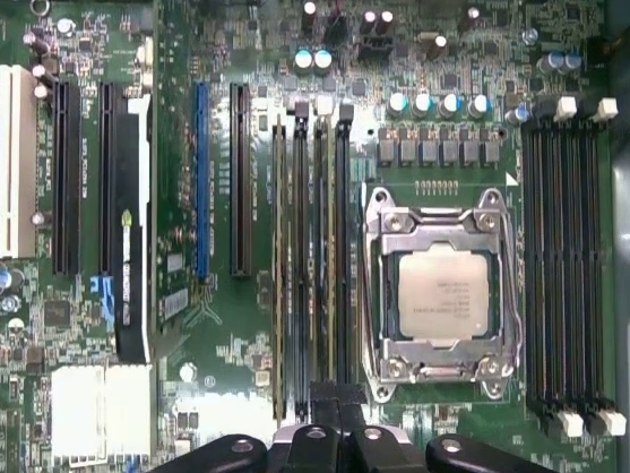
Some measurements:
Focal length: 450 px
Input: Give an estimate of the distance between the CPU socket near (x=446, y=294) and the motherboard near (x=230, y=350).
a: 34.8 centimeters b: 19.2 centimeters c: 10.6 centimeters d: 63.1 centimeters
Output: c
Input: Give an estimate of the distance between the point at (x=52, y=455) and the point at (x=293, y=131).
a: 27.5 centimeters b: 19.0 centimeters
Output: b
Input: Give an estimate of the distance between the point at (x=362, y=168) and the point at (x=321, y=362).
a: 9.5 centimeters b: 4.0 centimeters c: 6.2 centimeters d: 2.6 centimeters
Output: a
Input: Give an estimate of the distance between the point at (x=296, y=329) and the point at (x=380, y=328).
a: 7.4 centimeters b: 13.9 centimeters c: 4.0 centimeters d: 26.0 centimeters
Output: c
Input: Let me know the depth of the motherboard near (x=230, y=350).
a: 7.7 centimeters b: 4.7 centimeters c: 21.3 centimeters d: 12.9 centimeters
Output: c
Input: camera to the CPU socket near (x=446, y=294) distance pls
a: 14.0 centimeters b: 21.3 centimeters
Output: b
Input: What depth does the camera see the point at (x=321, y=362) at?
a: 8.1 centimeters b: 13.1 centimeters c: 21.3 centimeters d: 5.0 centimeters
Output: c
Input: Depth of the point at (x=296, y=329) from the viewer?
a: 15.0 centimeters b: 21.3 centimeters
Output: b
